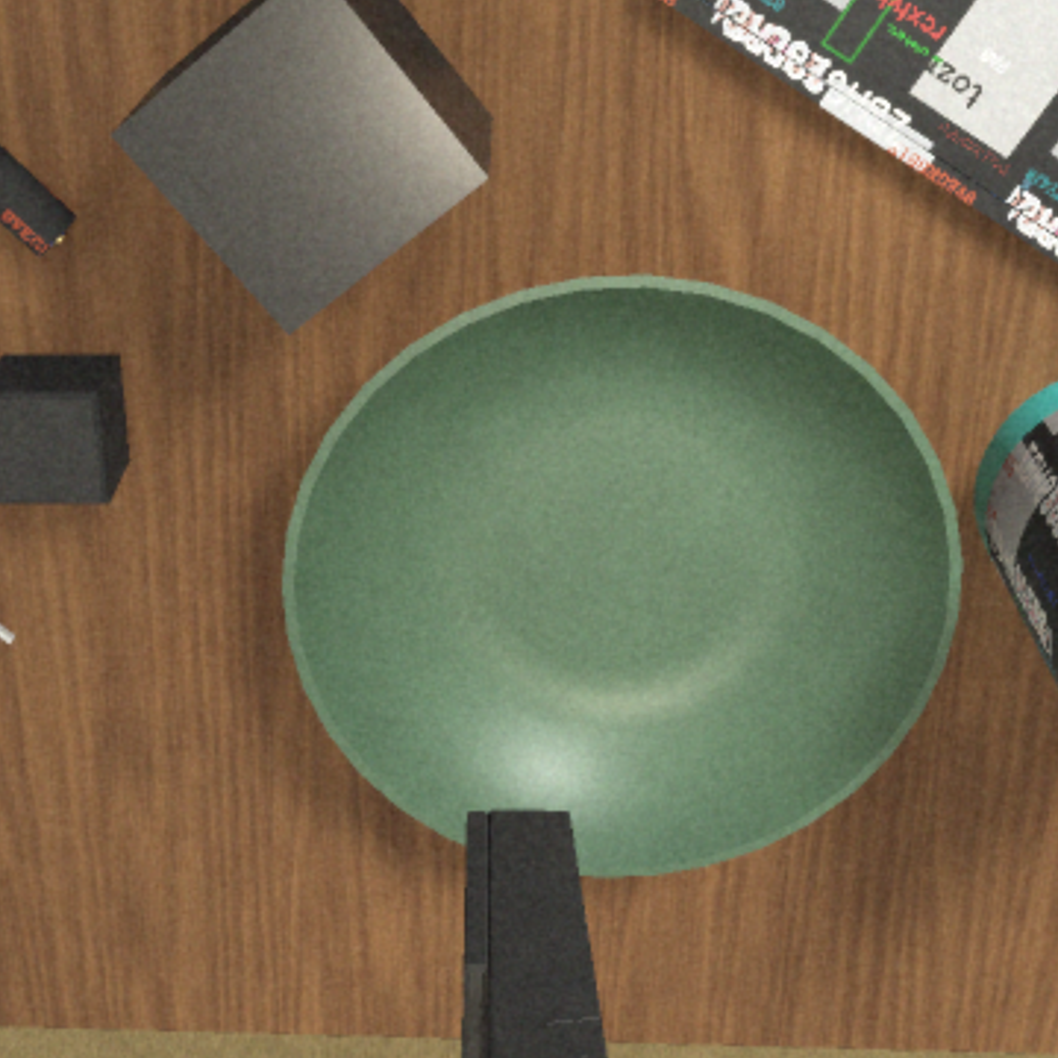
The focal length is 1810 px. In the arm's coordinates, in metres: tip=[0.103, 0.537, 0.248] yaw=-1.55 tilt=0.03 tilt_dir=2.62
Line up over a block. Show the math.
Block: pixel (312, 133)
Where the gripper would land: (330, 132)
Error right in the image: about -0.004 m
Error up in the image: about 0.000 m
Image right, in the arm's axes = (cos(yaw), sin(yaw)) = (cos(-1.55), sin(-1.55)) = (0.021, -1.000)
Image up, in the arm's axes = (-sin(yaw), cos(yaw)) = (1.000, 0.021)
Move = error right * image right + error up * image up = -0.004 * (0.021, -1.000) + 0.000 * (1.000, 0.021) = (0.000, 0.004) m
Target = tip + move = (0.103, 0.537) + (0.000, 0.004) = (0.103, 0.541) m
Length of the move = sqrt(0.000^2 + 0.004^2) = 0.004 m
Lined up before the move (within 0.02 m)? 0.004 < 0.02, so yes
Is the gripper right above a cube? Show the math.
Cube: pixel (54, 427)
Where the gripper would land: (330, 132)
Error right in the image: about -0.073 m
Error up in the image: about -0.083 m
Image right, in the arm's axes = (cos(yaw), sin(yaw)) = (cos(-1.55), sin(-1.55)) = (0.021, -1.000)
Image up, in the arm's axes = (-sin(yaw), cos(yaw)) = (1.000, 0.021)
Move = error right * image right + error up * image up = -0.073 * (0.021, -1.000) + (-0.083) * (1.000, 0.021) = (-0.085, 0.071) m
Target = tip + move = (0.103, 0.537) + (-0.085, 0.071) = (0.018, 0.608) m
Length of the move = sqrt((-0.085)^2 + 0.071^2) = 0.111 m
Lined up (within 0.02 m)? 0.111 >= 0.02, so no
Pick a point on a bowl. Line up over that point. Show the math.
Bowl: pixel (624, 571)
Where the gripper would land: (330, 132)
Error right in the image: about 0.073 m
Error up in the image: about -0.132 m
Image right, in the arm's axes = (cos(yaw), sin(yaw)) = (cos(-1.55), sin(-1.55)) = (0.021, -1.000)
Image up, in the arm's axes = (-sin(yaw), cos(yaw)) = (1.000, 0.021)
Move = error right * image right + error up * image up = 0.073 * (0.021, -1.000) + (-0.132) * (1.000, 0.021) = (-0.130, -0.076) m
Target = tip + move = (0.103, 0.537) + (-0.130, -0.076) = (-0.027, 0.461) m
Length of the move = sqrt((-0.130)^2 + (-0.076)^2) = 0.151 m
Lined up before the move (within 0.02 m)? 0.151 >= 0.02, so no
